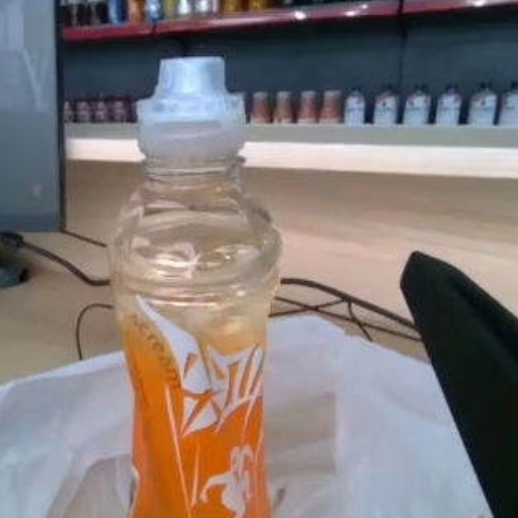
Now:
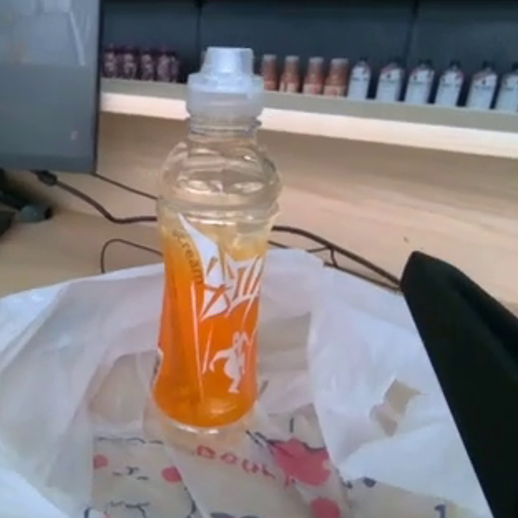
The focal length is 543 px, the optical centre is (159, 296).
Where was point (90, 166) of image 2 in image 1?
[58, 224]
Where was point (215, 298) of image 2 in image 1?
[199, 407]
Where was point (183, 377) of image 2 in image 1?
[166, 513]
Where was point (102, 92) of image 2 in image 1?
[66, 138]
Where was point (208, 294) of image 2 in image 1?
[189, 402]
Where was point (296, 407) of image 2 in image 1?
out of view
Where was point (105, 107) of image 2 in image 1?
[72, 154]
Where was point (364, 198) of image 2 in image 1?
[380, 238]
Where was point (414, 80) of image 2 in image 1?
[411, 106]
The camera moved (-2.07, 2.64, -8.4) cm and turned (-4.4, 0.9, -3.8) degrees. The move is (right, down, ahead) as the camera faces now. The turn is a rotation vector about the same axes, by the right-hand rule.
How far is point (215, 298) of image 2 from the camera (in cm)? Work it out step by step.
Same point in image 1: (199, 407)
Lens distortion: small
With the camera's turn undone = (199, 407) rotated by (4.4, -0.9, 3.8) degrees = (184, 366)
Disparity in y = 366 - 298 = 68 px
Pixels from centre = 366 - 296 = 70 px
Depth = (focal length * move down - pixels from centre * move ahead) / disparity = (543 * 2.64 - 70 * (-8.4)) / 68 = (1433.52 - (-588)) / 68 = 2021.52 / 68 = 29.7 cm
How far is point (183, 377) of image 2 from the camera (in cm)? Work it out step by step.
Same point in image 1: (166, 513)
Lens distortion: small
With the camera's turn undone = (166, 513) rotated by (4.4, -0.9, 3.8) degrees = (145, 466)
Disparity in y = 466 - 377 = 89 px
Pixels from centre = 466 - 296 = 170 px
Depth = (focal length * move down - pixels from centre * move ahead) / disparity = (543 * 2.64 - 170 * (-8.4)) / 89 = (1433.52 - (-1428)) / 89 = 2861.52 / 89 = 32.2 cm
